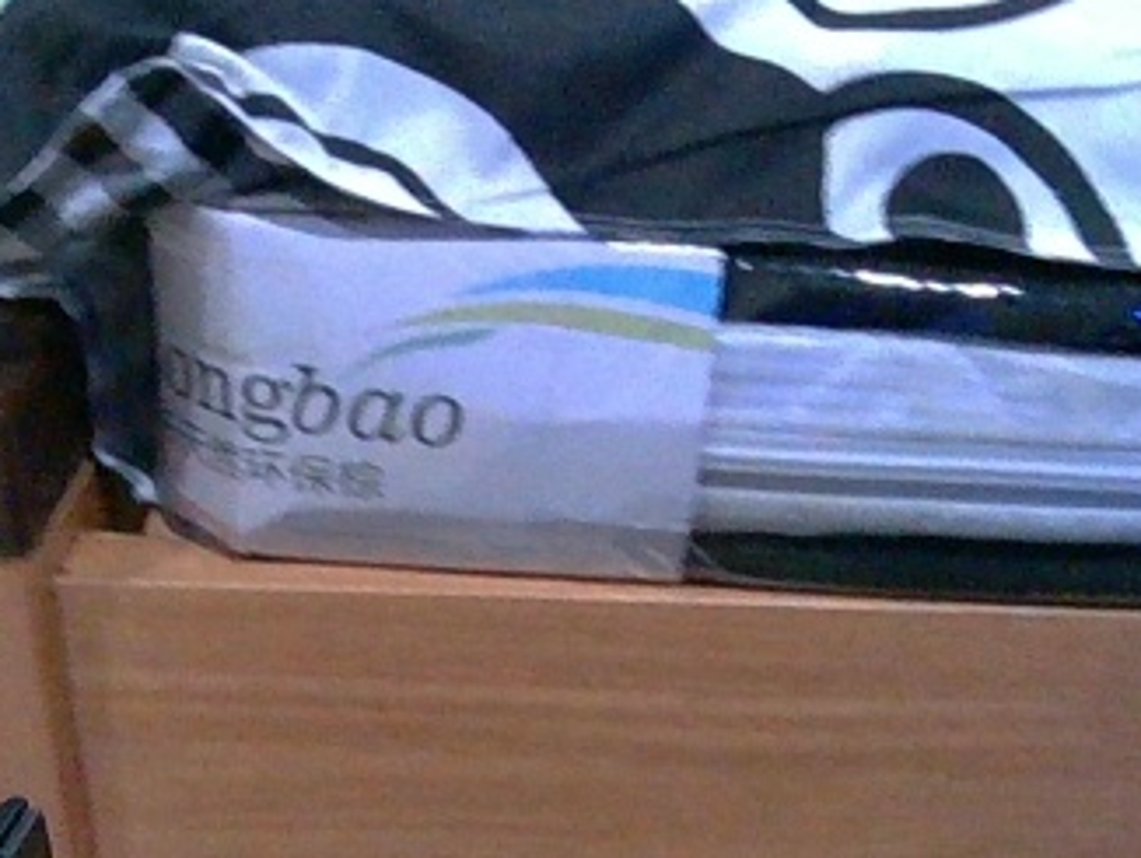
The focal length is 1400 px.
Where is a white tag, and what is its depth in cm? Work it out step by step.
Location: (428, 400)
Endpoints: (161, 376), (702, 418)
Size in the image = sqrt((702 - 161)^2 + (418 - 376)^2) = 543 px
Real size: about 12.6 cm
Depth = focal length * real size / size in the image = 1400 * 12.6 / 543 = 32.5 cm
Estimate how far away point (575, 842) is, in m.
0.364
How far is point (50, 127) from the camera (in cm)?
29.3
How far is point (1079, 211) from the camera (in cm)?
29.5
